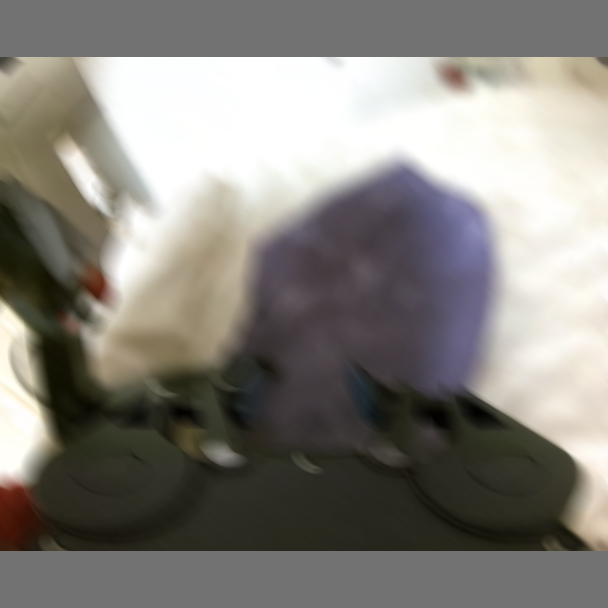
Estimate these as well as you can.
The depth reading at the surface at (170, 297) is 39 cm.
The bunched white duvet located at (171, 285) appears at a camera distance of 40 cm.
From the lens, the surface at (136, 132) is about 124 cm away.
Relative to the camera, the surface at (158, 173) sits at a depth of 146 cm.
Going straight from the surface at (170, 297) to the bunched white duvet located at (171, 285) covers 2 cm.
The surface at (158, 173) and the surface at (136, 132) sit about 32 cm from each other.
